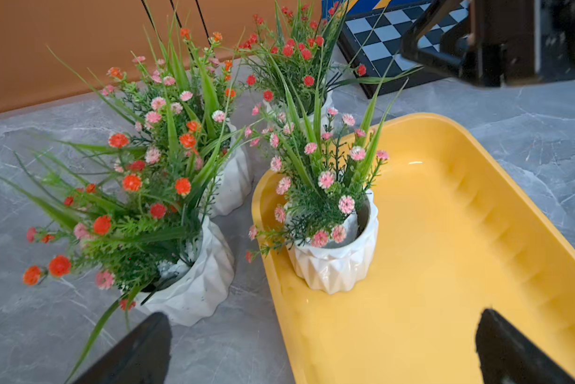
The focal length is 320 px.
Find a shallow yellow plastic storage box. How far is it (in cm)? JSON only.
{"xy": [471, 250], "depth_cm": 34.1}
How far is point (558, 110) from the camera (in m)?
0.466
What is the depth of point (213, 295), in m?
0.295
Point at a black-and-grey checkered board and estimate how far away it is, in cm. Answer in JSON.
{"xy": [373, 33], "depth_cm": 52.0}
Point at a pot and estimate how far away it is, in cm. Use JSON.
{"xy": [333, 268], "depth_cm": 27.5}
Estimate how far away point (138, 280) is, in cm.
21.8
